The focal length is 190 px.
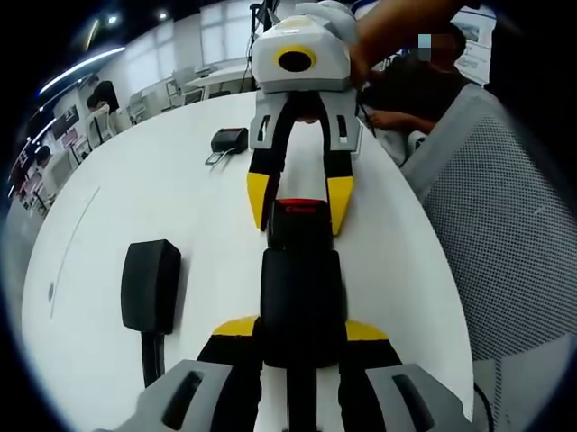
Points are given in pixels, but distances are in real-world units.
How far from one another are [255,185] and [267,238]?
0.149 ft

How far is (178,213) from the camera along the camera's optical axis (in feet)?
0.58

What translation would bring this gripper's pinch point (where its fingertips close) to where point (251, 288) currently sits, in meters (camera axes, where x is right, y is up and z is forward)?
(-0.038, 0.016, 0.019)

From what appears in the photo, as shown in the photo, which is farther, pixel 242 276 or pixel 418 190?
pixel 418 190

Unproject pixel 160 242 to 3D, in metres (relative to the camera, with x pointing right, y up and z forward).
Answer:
(-0.108, -0.009, 0.121)

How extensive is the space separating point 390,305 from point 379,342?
64 mm

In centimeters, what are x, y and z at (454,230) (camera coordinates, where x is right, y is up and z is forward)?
(18.4, 0.0, 16.9)

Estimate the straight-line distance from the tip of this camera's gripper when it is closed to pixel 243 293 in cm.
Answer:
4.8

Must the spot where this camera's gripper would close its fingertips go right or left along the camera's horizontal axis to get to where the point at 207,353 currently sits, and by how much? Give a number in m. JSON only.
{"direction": "left", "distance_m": 0.041}

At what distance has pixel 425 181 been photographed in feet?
0.69

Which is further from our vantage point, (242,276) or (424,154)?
(424,154)

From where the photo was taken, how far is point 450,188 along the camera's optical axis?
0.577ft

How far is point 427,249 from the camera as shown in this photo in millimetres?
155

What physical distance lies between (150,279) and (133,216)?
13.4 cm

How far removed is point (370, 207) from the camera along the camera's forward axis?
7.25 inches

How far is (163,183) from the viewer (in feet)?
0.69

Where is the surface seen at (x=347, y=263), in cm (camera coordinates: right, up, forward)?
(3.9, -2.6, 14.8)

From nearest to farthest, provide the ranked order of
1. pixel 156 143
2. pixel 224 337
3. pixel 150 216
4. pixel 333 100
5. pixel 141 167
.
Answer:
pixel 224 337 < pixel 333 100 < pixel 150 216 < pixel 141 167 < pixel 156 143

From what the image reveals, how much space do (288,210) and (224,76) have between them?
76.18 inches

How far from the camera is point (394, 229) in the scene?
0.17 metres

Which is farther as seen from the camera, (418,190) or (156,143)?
(156,143)

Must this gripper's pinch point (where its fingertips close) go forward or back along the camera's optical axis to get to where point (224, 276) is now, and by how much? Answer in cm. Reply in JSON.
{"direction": "forward", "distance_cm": 2.3}

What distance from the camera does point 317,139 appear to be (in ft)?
0.88

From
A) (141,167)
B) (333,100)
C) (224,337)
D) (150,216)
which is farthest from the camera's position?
(141,167)

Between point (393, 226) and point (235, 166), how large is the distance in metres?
0.20

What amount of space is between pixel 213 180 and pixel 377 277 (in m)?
0.20

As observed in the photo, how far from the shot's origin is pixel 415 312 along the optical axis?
120 mm
